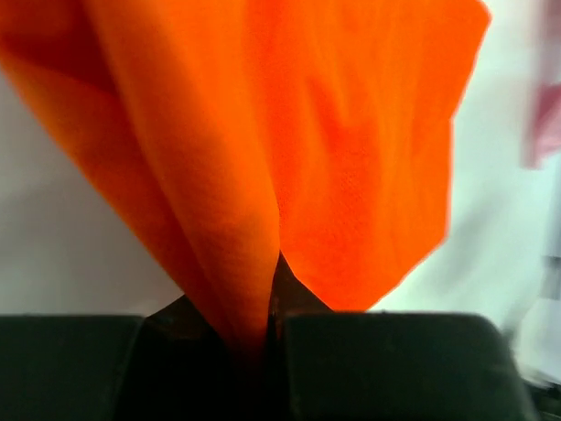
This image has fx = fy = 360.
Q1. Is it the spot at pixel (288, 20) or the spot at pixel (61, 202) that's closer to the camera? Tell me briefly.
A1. the spot at pixel (61, 202)

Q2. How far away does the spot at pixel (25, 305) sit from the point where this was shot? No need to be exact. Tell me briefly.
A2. Approximately 0.12m.

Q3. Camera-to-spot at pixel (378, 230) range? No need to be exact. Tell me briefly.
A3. About 0.19m from the camera.

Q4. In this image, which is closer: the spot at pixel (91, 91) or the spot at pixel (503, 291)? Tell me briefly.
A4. It looks like the spot at pixel (91, 91) is nearer.

